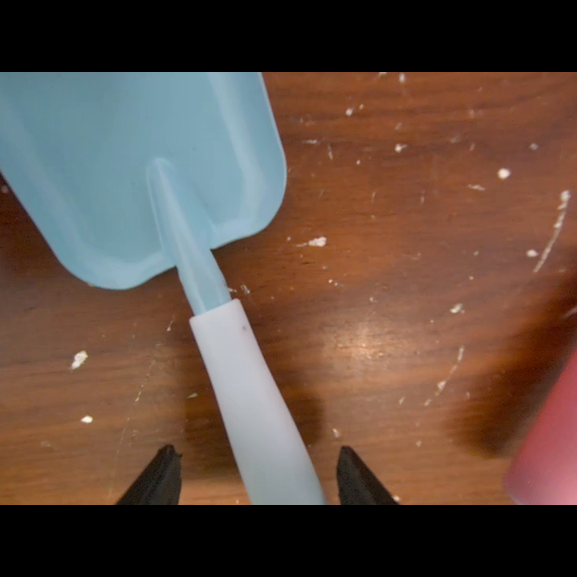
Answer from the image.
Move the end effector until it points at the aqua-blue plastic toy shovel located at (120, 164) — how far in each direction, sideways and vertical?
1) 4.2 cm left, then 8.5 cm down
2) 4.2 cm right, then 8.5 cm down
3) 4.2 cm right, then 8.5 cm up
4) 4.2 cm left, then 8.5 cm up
4) 4.2 cm left, then 8.5 cm up
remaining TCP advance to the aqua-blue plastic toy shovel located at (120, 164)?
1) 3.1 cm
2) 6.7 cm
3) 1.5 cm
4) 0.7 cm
1) 3.1 cm
